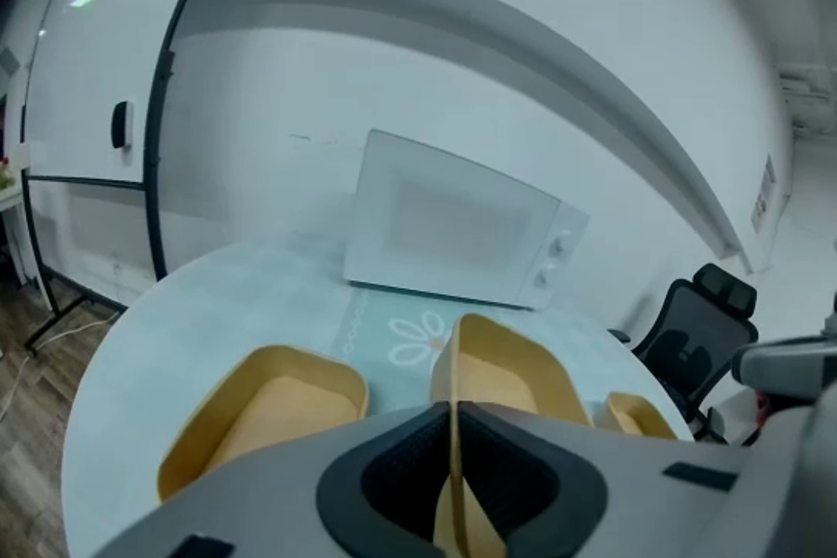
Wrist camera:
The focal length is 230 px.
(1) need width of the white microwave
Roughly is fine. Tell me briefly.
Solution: Around 236 millimetres, I'd say.
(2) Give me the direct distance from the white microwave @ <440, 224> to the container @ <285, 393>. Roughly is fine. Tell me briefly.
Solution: 313 millimetres
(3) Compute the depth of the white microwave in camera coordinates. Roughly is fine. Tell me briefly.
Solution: Depth: 374 millimetres.
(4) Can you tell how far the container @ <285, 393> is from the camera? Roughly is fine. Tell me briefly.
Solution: 183 millimetres.
